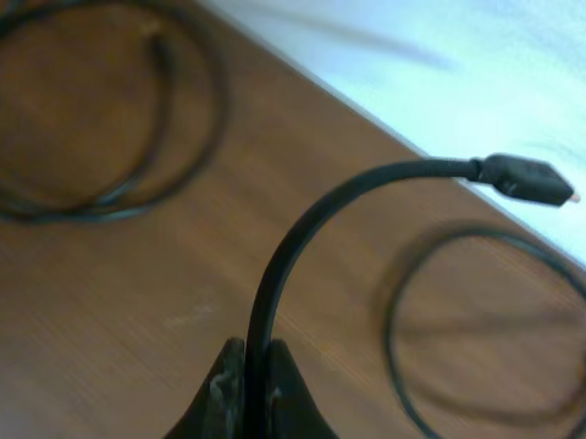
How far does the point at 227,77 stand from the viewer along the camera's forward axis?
293 mm

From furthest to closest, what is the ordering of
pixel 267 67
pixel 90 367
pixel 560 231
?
pixel 267 67 > pixel 560 231 > pixel 90 367

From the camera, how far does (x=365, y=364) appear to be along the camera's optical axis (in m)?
0.249

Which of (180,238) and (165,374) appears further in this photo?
(180,238)

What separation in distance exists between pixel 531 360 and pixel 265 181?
20.4cm

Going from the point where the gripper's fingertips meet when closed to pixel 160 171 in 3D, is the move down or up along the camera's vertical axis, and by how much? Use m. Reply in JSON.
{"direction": "up", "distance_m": 0.068}

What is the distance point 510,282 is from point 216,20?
28.4 centimetres

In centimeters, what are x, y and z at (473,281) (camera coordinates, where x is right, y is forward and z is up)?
(11.7, 26.8, -4.0)

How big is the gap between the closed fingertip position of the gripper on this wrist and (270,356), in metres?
0.015

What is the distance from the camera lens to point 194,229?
26.2cm

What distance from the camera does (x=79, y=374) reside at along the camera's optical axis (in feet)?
0.766

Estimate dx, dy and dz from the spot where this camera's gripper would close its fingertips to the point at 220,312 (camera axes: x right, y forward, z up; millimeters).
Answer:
(-38, 155, -26)

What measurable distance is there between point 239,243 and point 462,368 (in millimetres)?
160

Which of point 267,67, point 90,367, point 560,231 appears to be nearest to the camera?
point 90,367

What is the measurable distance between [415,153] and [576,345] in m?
0.159

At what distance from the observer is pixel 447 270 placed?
268 millimetres

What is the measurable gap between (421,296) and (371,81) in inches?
6.02

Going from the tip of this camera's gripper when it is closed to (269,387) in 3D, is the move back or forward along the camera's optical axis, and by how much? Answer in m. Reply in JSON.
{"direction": "back", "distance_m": 0.025}

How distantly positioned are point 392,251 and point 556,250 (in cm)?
10.9

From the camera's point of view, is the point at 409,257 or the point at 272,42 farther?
the point at 272,42

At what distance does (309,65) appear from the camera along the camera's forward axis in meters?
0.297

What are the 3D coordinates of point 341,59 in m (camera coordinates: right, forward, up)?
(0.034, 0.289, 0.116)

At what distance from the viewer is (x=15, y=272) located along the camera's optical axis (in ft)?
0.804

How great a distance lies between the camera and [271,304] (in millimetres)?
98

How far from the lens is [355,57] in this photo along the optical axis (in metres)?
0.286

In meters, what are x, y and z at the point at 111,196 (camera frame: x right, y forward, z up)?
(-0.125, 0.263, 0.016)

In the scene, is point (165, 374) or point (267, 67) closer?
point (165, 374)
